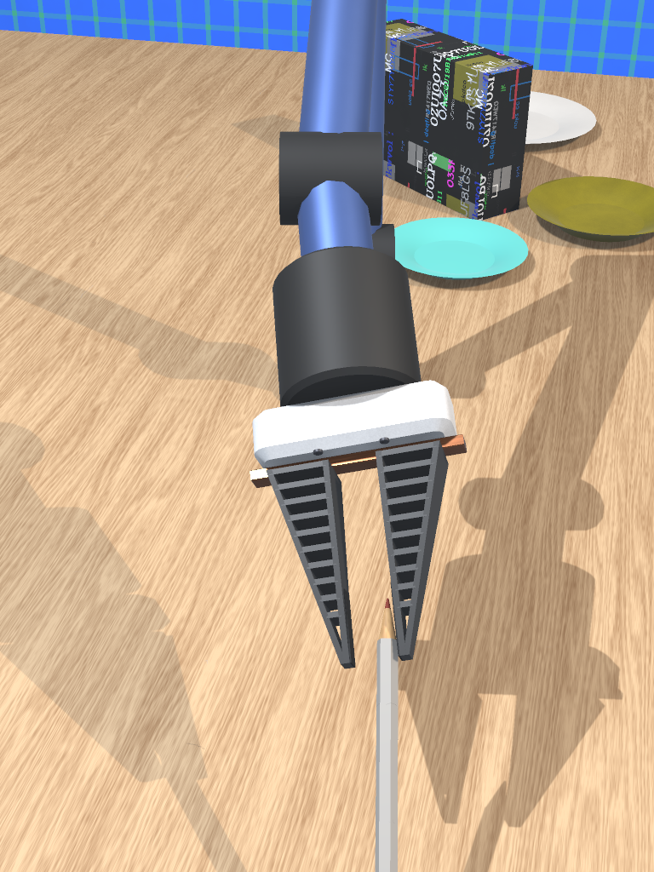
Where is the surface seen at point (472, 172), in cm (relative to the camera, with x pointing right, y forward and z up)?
(14.8, 126.0, 26.9)

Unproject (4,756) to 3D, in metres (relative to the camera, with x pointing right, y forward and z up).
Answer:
(-0.174, 0.669, -0.174)

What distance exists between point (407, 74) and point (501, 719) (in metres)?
0.808

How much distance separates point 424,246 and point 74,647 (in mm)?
622

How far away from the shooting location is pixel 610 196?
4.318ft

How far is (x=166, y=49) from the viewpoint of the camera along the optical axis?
1.793 meters

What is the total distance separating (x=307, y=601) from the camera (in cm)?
77.7

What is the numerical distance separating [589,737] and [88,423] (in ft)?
1.501

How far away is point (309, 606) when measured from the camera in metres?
0.773

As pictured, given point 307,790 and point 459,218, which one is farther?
point 459,218

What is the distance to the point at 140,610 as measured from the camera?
76.8 cm

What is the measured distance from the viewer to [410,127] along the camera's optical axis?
132.0 centimetres

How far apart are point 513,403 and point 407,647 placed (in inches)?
17.19

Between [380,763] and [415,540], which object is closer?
[380,763]

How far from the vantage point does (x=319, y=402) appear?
627 millimetres

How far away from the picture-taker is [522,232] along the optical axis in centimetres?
125.9
